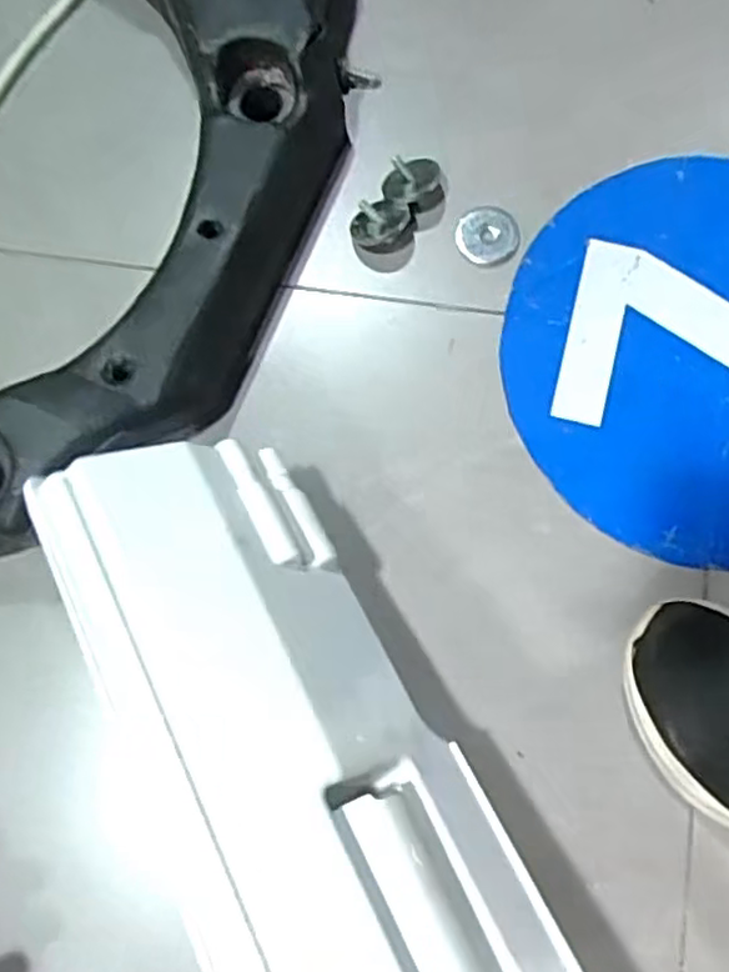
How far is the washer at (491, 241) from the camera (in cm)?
55.9
